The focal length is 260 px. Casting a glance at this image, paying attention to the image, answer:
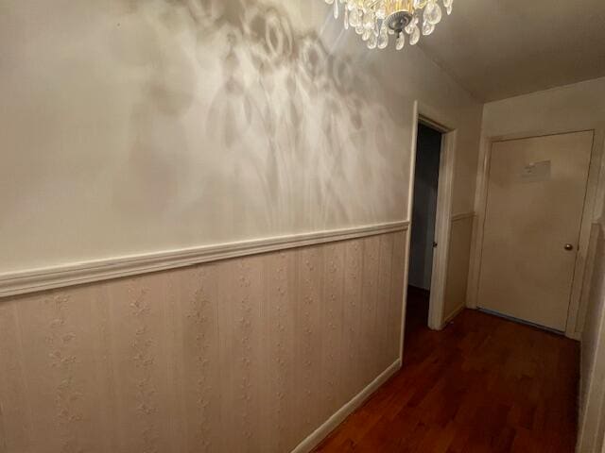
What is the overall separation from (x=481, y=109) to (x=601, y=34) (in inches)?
46.2

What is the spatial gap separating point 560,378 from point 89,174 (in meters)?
3.03

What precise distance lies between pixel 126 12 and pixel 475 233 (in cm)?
335

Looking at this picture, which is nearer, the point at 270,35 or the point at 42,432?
the point at 42,432

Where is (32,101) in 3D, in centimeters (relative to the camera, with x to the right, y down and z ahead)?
(-62, -29, 59)

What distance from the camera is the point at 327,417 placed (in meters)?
1.47

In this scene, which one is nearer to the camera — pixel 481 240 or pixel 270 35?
pixel 270 35

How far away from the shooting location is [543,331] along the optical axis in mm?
2568

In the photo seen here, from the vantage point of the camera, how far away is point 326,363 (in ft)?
4.63

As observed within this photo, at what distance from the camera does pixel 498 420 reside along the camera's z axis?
156cm

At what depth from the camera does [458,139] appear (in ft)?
7.76

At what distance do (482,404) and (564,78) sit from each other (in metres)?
2.68

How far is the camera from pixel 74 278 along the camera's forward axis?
0.67 m

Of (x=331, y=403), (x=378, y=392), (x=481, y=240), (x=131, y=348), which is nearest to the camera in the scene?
(x=131, y=348)

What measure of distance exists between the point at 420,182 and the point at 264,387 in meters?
3.19

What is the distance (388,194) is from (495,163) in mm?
1912

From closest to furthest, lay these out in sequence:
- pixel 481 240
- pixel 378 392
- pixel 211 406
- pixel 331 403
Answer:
pixel 211 406
pixel 331 403
pixel 378 392
pixel 481 240

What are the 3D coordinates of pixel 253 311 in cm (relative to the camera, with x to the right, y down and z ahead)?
(-20, 35, 105)

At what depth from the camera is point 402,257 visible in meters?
1.85

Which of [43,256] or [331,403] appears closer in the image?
[43,256]

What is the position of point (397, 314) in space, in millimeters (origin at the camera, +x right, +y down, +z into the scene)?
(702, 653, 1914)

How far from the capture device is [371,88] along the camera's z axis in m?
1.42

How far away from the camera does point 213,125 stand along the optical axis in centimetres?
87
